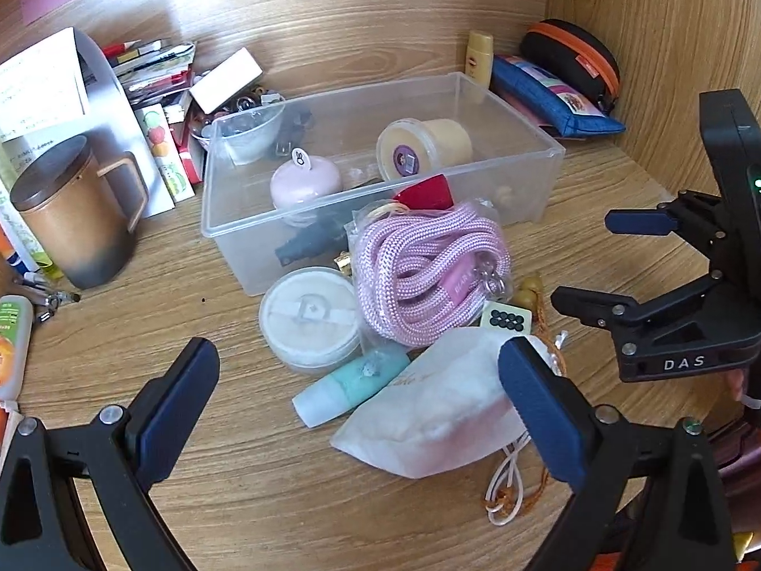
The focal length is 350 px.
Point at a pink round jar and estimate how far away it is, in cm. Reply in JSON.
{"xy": [306, 178], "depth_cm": 27.0}
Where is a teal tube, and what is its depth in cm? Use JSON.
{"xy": [350, 386], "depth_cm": 18.3}
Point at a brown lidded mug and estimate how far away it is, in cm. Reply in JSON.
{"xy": [77, 216], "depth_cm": 20.9}
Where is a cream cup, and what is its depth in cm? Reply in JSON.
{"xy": [425, 148], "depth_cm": 25.2}
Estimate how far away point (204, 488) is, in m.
0.150
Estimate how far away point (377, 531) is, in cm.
13.6
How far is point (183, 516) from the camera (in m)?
0.136
